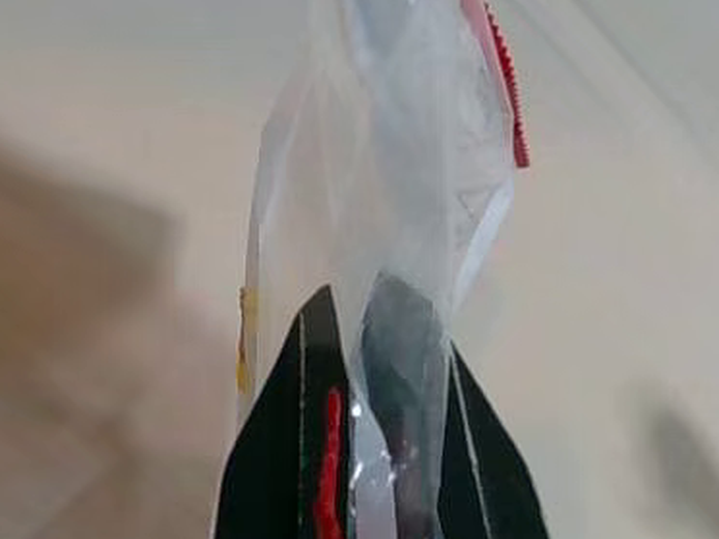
### what depth is the surface at (317,369) at
In meters, please.
0.081 meters

### what depth is the surface at (370,476) at
In meters, please.
0.075 meters

### Find the distance between the surface at (366,404) and the camera. In meters, please.
0.079 meters

### At what distance from the camera does the surface at (495,514) appear? In meters, please.
0.073 meters

### Could you work out the distance between the surface at (285,509) and the surface at (414,383)? In meters, please.
0.018 meters

### Depth to the surface at (414,383), please. In meters, please.
0.080 meters

### Need depth of the surface at (439,362) from the camera. In meters, please.
0.081 meters

### Find out if the surface at (285,509) is farther than 0.04 meters from the camera
Yes

